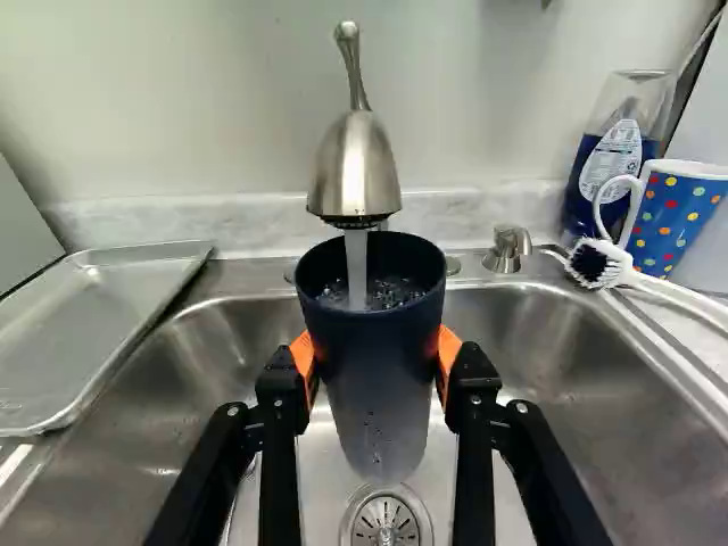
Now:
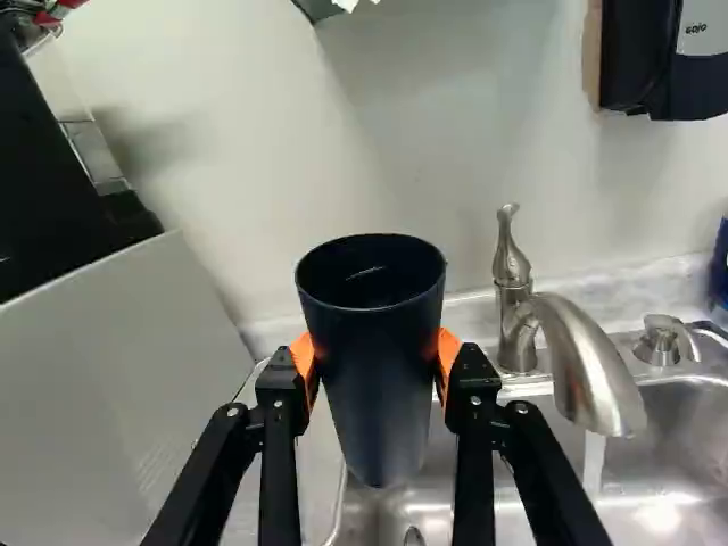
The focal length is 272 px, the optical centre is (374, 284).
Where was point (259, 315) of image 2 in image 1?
[75, 195]
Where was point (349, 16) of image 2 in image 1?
out of view
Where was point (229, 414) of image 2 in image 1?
on the gripper
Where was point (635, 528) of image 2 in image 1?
hidden
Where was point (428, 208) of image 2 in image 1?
[288, 65]
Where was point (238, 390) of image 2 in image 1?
[27, 279]
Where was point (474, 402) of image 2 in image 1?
on the gripper
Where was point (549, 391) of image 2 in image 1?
hidden
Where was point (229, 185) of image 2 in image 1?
out of view
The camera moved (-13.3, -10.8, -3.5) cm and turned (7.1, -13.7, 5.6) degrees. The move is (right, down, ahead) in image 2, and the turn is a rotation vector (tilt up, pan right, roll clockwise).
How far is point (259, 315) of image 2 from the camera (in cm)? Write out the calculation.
In image 1: (75, 195)
Lens distortion: too large to triangulate
Depth by eye ≈ 56.2 cm
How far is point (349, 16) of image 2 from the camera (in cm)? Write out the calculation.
In image 1: out of view, so can't triangulate
Depth by eye ≈ 33.8 cm
